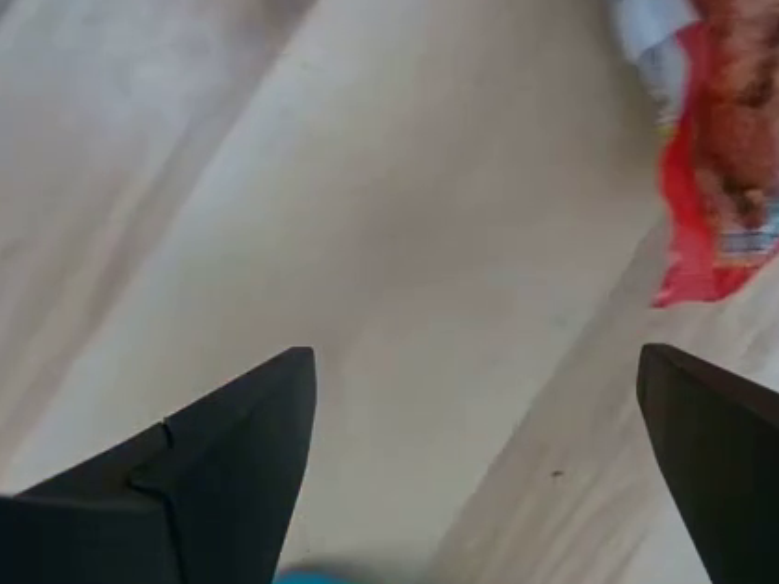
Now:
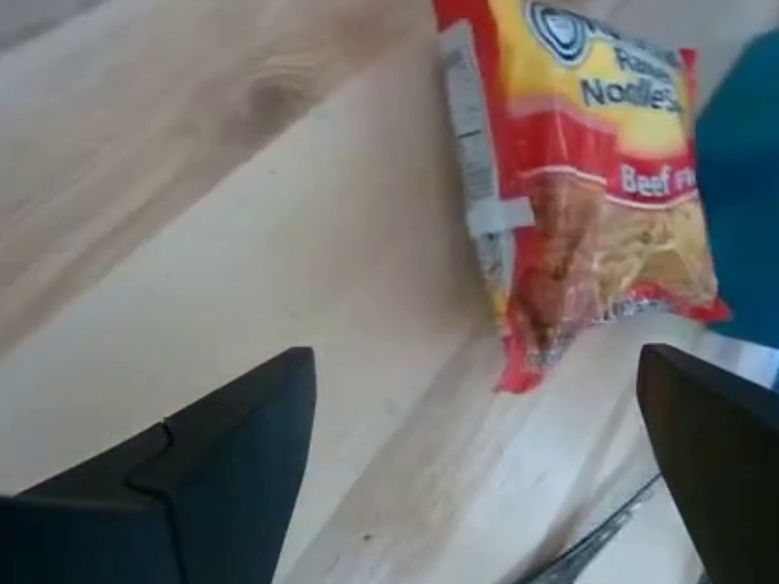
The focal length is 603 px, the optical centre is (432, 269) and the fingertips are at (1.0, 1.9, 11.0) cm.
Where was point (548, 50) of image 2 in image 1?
out of view
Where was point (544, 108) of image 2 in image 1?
out of view
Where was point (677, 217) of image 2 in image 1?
out of view
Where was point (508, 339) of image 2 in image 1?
[673, 224]
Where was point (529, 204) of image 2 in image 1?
out of view
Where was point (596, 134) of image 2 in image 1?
out of view
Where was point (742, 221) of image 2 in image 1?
out of view
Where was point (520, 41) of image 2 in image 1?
out of view
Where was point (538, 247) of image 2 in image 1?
[713, 56]
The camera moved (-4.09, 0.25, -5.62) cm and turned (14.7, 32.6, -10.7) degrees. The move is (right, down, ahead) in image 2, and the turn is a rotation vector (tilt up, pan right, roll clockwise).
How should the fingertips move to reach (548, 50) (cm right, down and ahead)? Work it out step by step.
Match in image 1: out of view, so can't triangulate
Depth by eye ~ 16.5 cm
Right of the camera = (x - centre x) * depth / focal length = (548 - 432) * 16.5 / 603 = 3.2 cm
Down from the camera = (y - centre y) * depth / focal length = (50 - 269) * 16.5 / 603 = -6.0 cm
Offset = (right, down, depth) - fingertips = (3.2, -6.0, 16.5) - (1.0, 1.9, 11.0) = (2.2, -7.9, 5.5) cm
Is that point where the fingertips would close? no
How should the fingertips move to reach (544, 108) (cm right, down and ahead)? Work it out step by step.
Match in image 1: out of view, so can't triangulate
Depth by eye ~ 16.3 cm
Right of the camera = (x - centre x) * depth / focal length = (544 - 432) * 16.3 / 603 = 3.0 cm
Down from the camera = (y - centre y) * depth / focal length = (108 - 269) * 16.3 / 603 = -4.4 cm
Offset = (right, down, depth) - fingertips = (3.0, -4.4, 16.3) - (1.0, 1.9, 11.0) = (2.0, -6.3, 5.3) cm
Is that point where the fingertips would close? no
